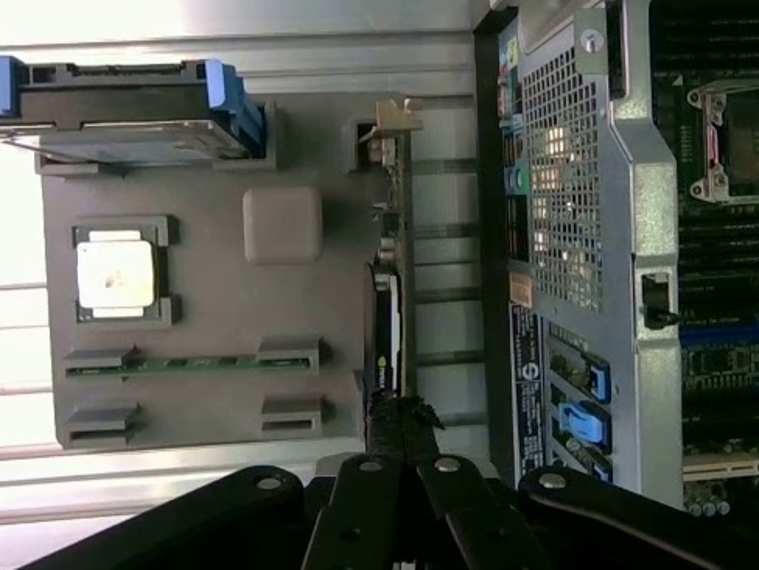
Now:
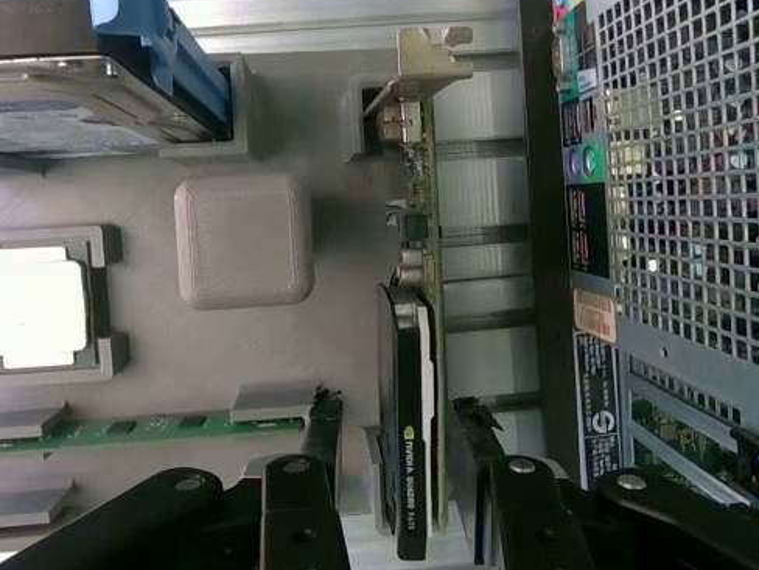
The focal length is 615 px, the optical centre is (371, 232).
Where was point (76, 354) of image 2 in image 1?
[145, 308]
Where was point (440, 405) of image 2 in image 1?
[404, 344]
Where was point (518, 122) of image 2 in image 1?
[473, 148]
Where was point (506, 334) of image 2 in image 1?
[460, 305]
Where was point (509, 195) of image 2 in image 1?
[466, 201]
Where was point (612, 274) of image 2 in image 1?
[529, 260]
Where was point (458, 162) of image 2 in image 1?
[429, 176]
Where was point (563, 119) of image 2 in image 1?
[504, 147]
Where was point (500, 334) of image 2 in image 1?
[456, 305]
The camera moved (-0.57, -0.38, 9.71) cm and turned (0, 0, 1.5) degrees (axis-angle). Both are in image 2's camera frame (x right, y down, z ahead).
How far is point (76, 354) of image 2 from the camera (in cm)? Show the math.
In image 1: (145, 308)
Lens distortion: small
With the camera's turn undone = (145, 308) rotated by (0, 0, -1.5) degrees = (147, 314)
Shift in x = 147 - 76 = 71 px
Pixels from centre = 147 - 371 = -224 px
Depth = (focal length · move right - pixels from centre · move ahead) / shift = (615 · (-0.57) - (-224) · 9.71) / 71 = (-350.55 - (-2175.04)) / 71 = 1824.49 / 71 = 25.7 cm
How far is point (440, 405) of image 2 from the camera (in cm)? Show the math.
In image 1: (404, 344)
Lens distortion: small
With the camera's turn undone = (404, 344) rotated by (0, 0, -1.5) degrees = (407, 343)
Shift in y = 343 - 405 = -62 px
Pixels from centre = 343 - 232 = 111 px
Depth = (focal length · move down - pixels from centre · move ahead) / shift = (615 · (-0.38) - 111 · 9.71) / (-62) = (-233.7 - 1077.81) / (-62) = -1311.51 / (-62) = 21.2 cm
